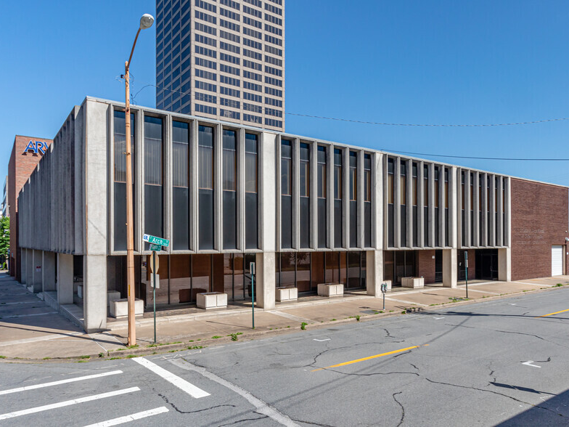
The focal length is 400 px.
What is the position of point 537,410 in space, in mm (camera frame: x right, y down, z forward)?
(4992, 3887, 7837)

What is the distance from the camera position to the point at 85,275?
1540 cm

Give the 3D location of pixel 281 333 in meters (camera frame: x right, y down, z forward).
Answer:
(-0.12, 4.66, 15.64)

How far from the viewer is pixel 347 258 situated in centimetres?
2861

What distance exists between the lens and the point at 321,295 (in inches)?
991

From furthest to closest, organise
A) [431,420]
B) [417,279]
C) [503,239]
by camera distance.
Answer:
[503,239] > [417,279] > [431,420]

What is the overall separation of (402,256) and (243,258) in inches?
569

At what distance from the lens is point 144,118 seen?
55.0ft

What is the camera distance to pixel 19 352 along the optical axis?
1283cm

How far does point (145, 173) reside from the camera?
16787mm

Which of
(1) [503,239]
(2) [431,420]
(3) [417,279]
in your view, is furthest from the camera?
(1) [503,239]

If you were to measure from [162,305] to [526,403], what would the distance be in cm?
1722

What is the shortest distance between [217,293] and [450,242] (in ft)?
59.5

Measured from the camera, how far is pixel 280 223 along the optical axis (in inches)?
807

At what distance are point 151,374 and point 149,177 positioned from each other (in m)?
8.75

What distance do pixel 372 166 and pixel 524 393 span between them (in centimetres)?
1759

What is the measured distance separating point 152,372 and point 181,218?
8086 mm

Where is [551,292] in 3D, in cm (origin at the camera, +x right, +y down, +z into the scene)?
(1999, 589, 2966)

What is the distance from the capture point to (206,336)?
1468cm

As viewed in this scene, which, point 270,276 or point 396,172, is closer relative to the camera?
point 270,276

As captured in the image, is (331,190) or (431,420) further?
(331,190)

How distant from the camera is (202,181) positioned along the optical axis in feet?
60.3

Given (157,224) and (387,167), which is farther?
(387,167)
